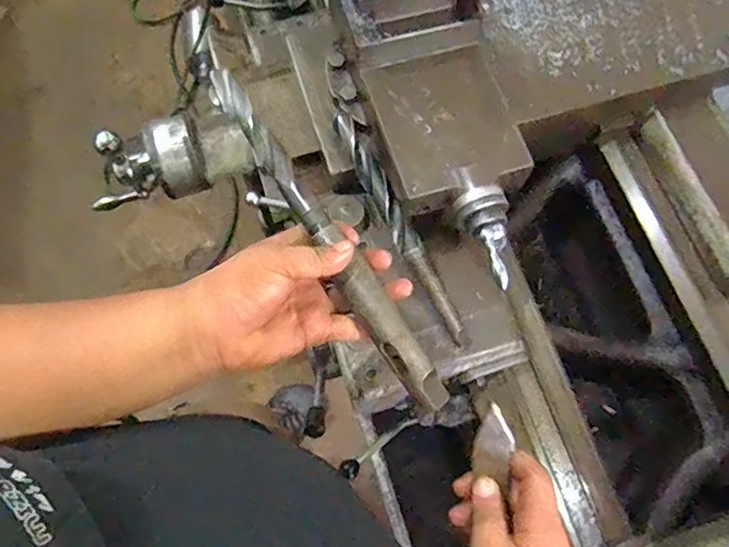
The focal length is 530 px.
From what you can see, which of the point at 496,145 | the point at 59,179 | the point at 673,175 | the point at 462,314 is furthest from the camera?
the point at 59,179

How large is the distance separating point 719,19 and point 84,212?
1.765 m

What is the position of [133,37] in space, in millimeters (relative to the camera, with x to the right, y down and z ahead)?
(-764, -784, 1756)

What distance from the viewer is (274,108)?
676 millimetres

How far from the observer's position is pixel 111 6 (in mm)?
1810

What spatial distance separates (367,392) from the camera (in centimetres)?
58.7

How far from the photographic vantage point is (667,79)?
25.64 inches

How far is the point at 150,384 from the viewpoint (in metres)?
0.347

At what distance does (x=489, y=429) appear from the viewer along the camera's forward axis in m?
0.381

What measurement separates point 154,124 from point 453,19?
37.0 cm

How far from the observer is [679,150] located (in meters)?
0.676

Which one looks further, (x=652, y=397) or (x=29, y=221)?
(x=29, y=221)

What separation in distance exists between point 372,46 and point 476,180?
0.635 feet

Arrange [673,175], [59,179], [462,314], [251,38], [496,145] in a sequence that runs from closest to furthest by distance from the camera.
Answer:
1. [496,145]
2. [462,314]
3. [673,175]
4. [251,38]
5. [59,179]

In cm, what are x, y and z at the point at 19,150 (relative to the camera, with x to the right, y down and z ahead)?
(-105.1, -37.5, 161.6)

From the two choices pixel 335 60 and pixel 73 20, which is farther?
pixel 73 20

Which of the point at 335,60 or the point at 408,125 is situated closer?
the point at 408,125

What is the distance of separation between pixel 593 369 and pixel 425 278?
1.205 ft

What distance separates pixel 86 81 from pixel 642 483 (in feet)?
5.951

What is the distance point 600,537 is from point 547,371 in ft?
0.591

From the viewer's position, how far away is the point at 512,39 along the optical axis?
665 mm

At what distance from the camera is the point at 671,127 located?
0.686m

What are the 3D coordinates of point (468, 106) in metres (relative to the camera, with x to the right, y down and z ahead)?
(0.111, -0.177, 0.562)
